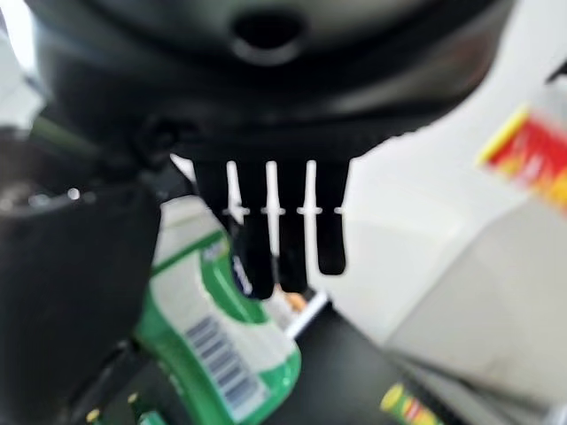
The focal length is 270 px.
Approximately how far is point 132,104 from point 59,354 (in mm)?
61

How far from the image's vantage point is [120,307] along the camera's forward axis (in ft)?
0.231

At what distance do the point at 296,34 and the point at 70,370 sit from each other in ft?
0.295

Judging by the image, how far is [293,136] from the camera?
0.065 meters

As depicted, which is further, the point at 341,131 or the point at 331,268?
the point at 331,268

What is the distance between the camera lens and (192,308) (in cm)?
8.3

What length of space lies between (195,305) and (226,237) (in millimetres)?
23

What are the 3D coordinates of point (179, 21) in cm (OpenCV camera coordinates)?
(-1.6, -3.2, 4.2)

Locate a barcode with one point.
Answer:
[216,355]

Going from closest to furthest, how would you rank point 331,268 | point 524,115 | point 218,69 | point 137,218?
1. point 218,69
2. point 137,218
3. point 331,268
4. point 524,115

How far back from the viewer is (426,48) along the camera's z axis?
0.150 ft

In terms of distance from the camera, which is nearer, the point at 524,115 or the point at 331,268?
the point at 331,268

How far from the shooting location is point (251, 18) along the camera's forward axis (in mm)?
43

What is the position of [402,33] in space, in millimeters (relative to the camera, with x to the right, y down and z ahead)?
(20, -32, 44)

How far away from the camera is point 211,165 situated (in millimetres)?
97

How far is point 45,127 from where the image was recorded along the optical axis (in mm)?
61

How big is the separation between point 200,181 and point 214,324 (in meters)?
0.050

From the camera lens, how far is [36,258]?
0.057 m
